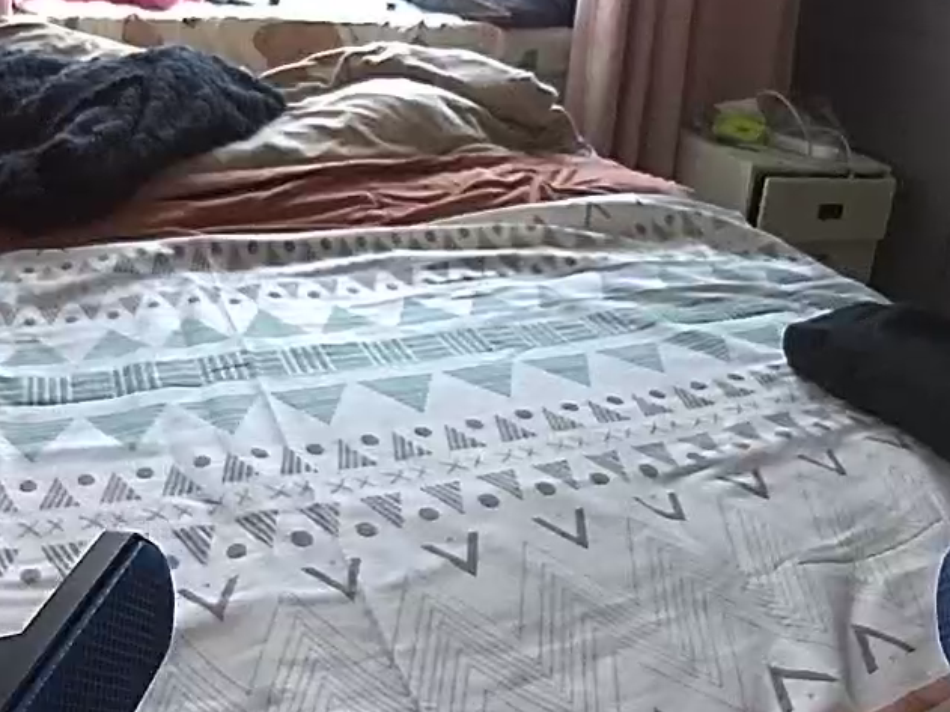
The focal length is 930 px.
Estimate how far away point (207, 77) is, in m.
1.30
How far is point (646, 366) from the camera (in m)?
0.90
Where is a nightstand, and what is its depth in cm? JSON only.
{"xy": [828, 208], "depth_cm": 200.3}
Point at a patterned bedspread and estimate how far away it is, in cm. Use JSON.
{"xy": [553, 629], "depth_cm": 51.8}
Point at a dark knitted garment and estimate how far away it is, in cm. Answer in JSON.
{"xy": [68, 134], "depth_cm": 104.0}
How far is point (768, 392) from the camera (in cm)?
85.0
